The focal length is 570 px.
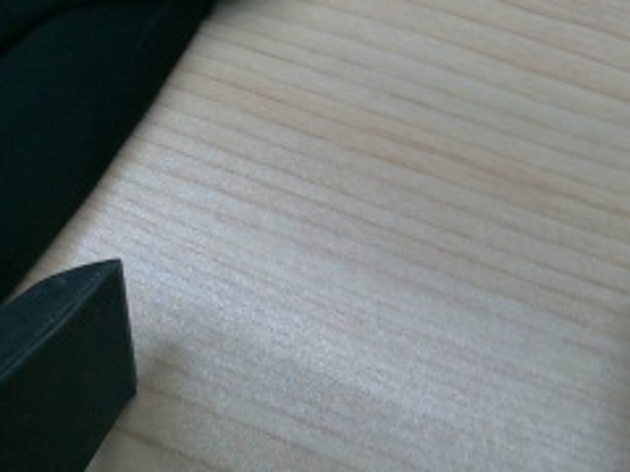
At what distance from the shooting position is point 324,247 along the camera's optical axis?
0.356 ft

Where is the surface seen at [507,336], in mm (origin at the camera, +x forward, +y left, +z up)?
(98, -34, -18)

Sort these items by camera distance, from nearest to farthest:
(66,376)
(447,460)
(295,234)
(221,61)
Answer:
(66,376) < (447,460) < (295,234) < (221,61)

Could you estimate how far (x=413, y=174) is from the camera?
11.5 cm

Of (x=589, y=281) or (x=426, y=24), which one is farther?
(x=426, y=24)

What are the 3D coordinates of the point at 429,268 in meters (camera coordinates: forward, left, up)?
(0.105, -0.021, -0.006)

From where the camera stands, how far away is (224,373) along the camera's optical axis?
99 millimetres

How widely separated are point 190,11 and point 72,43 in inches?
1.07

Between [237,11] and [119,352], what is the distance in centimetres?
9.3

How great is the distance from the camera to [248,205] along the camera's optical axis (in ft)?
0.375

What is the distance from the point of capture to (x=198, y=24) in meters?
0.138

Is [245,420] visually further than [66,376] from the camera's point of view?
Yes

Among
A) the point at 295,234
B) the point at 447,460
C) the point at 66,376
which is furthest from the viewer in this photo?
the point at 295,234

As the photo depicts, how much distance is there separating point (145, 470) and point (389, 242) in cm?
5.7

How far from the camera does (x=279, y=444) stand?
0.093 meters

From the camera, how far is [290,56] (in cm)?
13.2

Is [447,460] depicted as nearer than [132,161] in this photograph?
Yes

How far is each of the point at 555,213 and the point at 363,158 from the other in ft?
0.130

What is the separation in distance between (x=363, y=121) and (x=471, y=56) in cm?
3.1

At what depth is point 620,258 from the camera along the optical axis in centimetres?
10.3

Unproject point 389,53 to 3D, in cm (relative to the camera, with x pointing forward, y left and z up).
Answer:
(13.1, -1.7, 4.2)

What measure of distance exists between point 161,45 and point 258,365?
76 millimetres

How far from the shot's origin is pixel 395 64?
129mm
